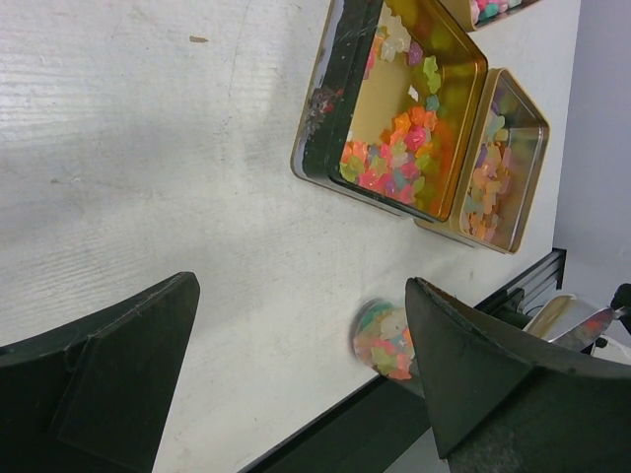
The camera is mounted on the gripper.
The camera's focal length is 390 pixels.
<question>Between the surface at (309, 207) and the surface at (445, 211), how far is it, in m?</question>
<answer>~0.147m</answer>
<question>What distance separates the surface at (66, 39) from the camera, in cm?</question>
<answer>~20.3cm</answer>
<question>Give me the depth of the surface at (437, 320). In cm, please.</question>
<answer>~11.1cm</answer>
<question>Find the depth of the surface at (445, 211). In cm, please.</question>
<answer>~39.0cm</answer>
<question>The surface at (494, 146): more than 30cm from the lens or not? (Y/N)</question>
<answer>Y</answer>
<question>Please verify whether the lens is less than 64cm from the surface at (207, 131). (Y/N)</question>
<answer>Y</answer>
